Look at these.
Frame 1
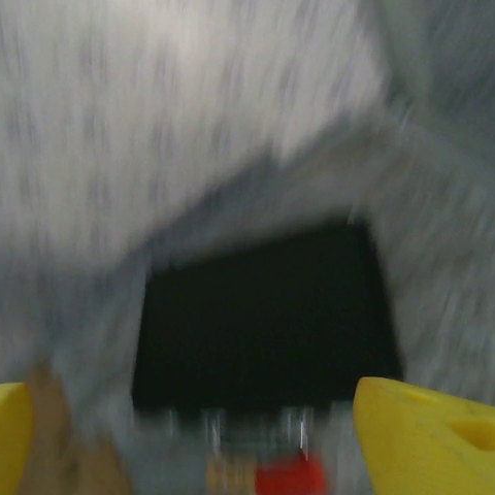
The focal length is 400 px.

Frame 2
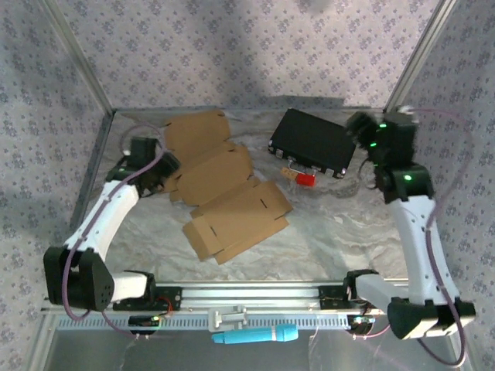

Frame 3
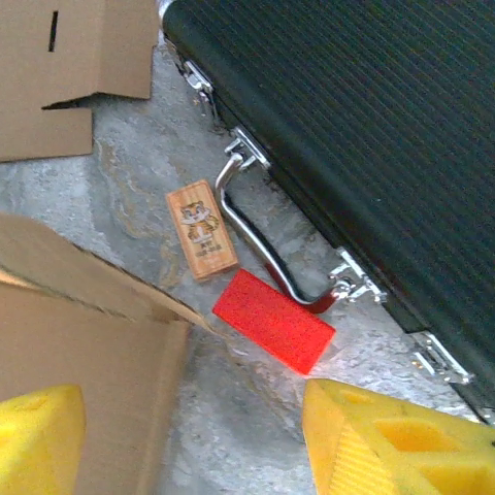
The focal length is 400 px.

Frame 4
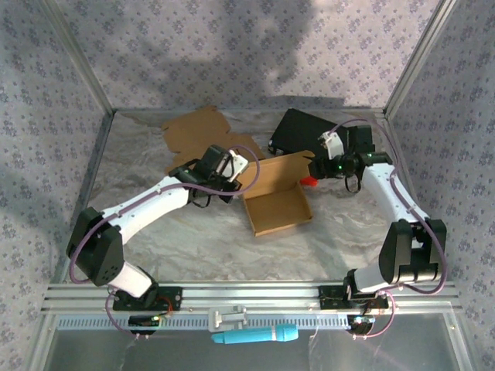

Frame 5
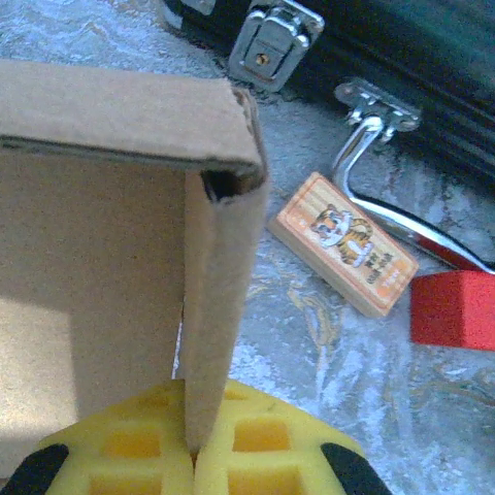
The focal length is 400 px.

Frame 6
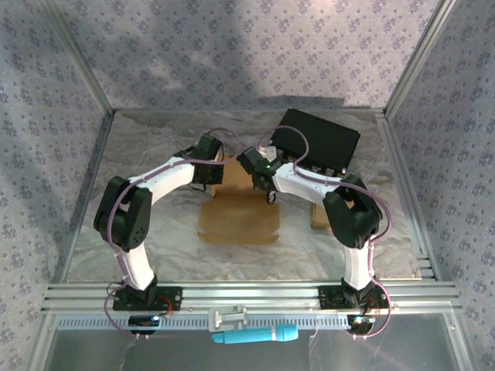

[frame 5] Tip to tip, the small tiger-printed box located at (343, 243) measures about 6.0 cm.
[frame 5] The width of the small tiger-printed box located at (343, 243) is 3.1 cm.
